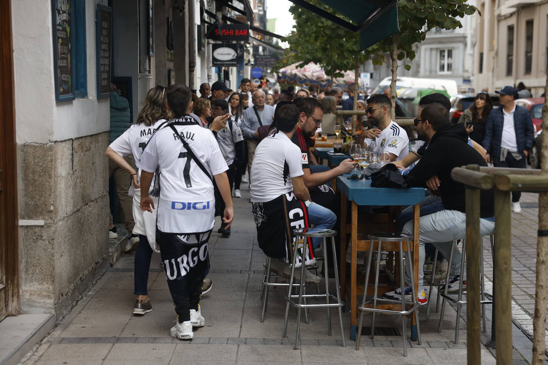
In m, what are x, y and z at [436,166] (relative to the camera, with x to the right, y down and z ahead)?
(1.22, -0.12, 5.13)

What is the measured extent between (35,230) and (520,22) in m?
33.8

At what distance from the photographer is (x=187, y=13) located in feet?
47.7

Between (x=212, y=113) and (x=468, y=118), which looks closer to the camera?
(x=212, y=113)

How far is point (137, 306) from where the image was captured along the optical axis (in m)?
5.57

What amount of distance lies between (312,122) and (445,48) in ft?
184

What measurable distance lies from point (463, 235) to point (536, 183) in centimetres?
239

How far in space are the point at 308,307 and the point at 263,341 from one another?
0.44 m

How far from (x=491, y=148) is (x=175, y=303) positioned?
295 inches

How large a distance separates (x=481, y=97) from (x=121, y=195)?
6231 mm

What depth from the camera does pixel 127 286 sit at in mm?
6426

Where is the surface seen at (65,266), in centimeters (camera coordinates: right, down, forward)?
(-165, 67, 540)

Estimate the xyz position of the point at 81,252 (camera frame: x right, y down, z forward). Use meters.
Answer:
(-1.65, 0.60, 5.86)

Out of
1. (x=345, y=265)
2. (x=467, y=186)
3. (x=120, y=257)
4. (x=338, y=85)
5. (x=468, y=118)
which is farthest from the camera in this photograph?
(x=338, y=85)

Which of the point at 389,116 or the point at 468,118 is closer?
the point at 389,116

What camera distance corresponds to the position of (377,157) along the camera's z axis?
5.76 metres

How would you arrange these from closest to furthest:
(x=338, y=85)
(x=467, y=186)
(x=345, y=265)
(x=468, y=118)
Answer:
(x=467, y=186) < (x=345, y=265) < (x=468, y=118) < (x=338, y=85)

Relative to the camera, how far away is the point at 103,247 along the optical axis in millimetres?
6746

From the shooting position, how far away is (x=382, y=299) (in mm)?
5082

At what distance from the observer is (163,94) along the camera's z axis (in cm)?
608

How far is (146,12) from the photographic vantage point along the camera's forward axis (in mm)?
10523

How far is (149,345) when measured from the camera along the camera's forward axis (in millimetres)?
4891
